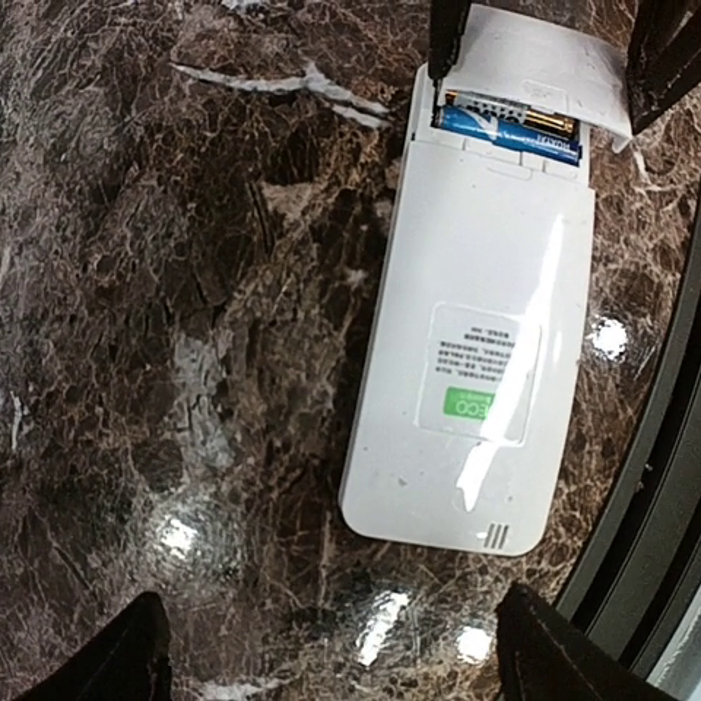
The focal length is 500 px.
How far forward, along the gripper's axis, is the blue battery from the tips of the jaws (centimetres)? Leave out the unit.
7.4
In this image, is the green label less than 4.2 centimeters from the tips of the fingers? (Y/N)
N
Check whether the end effector's approach axis comes within 4.5 centimeters of the blue battery. (Y/N)
N
